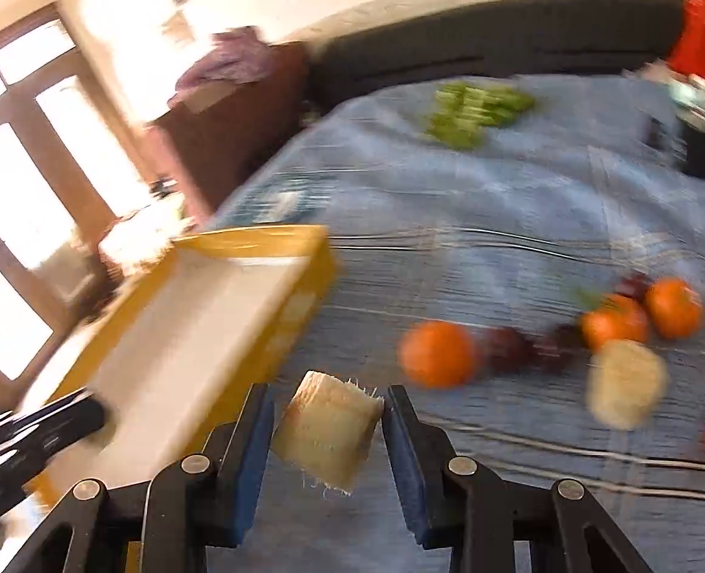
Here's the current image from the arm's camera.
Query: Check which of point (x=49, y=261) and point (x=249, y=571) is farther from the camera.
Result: point (x=49, y=261)
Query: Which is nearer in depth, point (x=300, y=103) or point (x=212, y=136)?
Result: point (x=212, y=136)
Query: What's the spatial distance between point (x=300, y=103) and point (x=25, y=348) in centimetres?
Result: 279 centimeters
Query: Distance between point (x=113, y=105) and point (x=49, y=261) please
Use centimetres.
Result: 152 centimeters
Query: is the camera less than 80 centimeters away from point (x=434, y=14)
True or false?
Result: false
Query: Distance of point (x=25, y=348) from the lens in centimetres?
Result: 209 centimeters
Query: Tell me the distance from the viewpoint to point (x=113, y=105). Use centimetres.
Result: 256 centimeters
